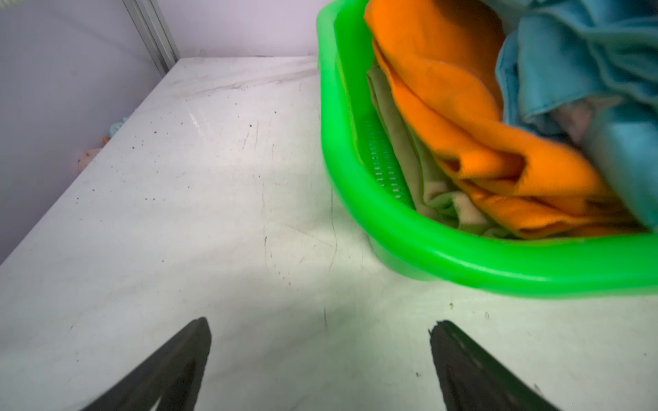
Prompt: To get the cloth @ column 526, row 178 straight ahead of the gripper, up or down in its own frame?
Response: up

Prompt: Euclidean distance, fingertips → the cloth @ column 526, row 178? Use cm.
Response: ~10.7 cm

